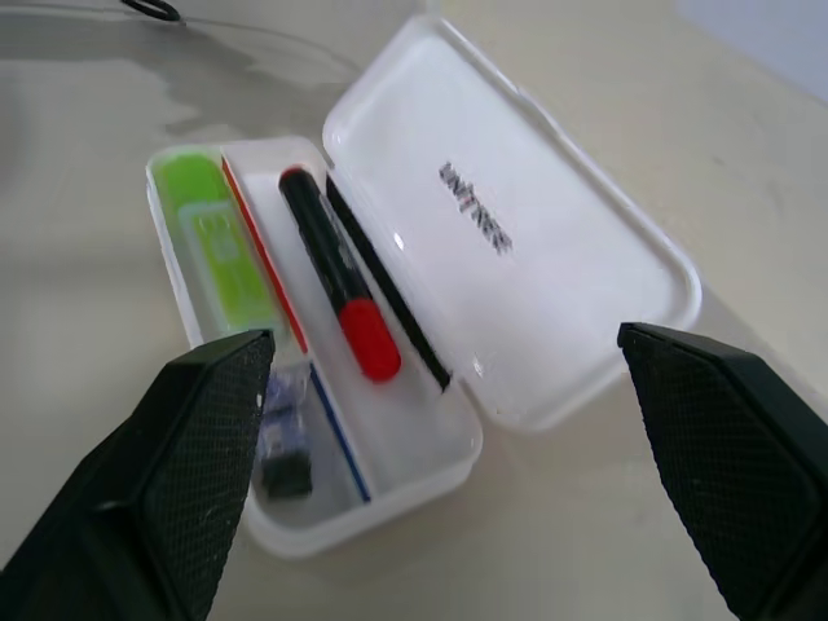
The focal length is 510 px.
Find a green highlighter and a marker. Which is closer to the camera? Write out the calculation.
Green highlighter: pixel (194, 193), depth ~ 23.2 cm
Marker: pixel (375, 349), depth ~ 20.9 cm
Compare the depths: 20.9 < 23.2
Closer to the camera: marker
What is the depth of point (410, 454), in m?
0.19
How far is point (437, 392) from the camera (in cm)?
21.3
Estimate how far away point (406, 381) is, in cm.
21.5
